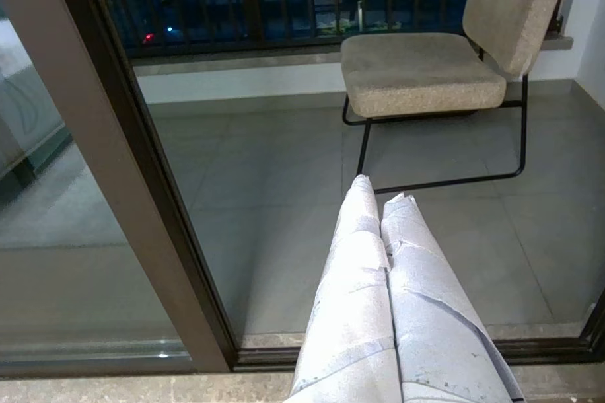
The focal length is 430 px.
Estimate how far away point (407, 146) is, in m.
1.91
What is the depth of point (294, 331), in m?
1.25
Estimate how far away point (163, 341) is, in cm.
110.6
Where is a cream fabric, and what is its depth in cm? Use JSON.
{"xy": [416, 73], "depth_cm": 151.9}
